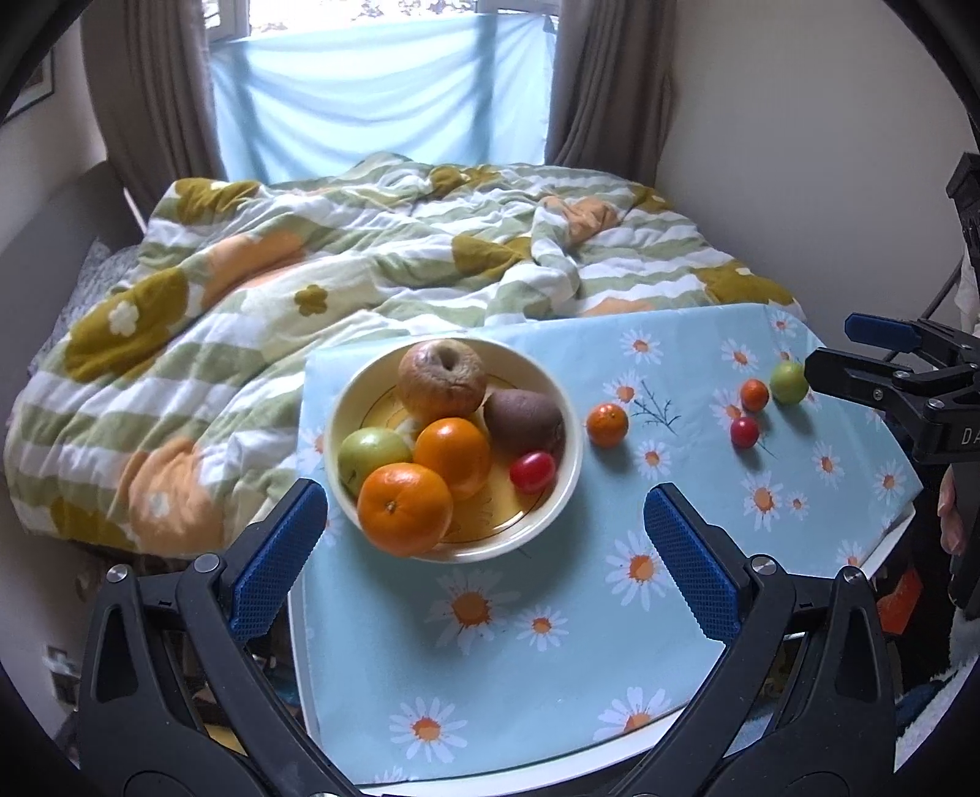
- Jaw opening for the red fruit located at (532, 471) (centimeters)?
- About 3.6 cm
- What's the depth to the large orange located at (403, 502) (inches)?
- About 7.9 in
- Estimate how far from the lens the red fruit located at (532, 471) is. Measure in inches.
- About 10.5 in
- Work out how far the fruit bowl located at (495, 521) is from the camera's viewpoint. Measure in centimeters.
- About 26.7 cm
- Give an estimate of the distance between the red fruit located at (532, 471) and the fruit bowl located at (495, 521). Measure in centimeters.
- About 4.7 cm
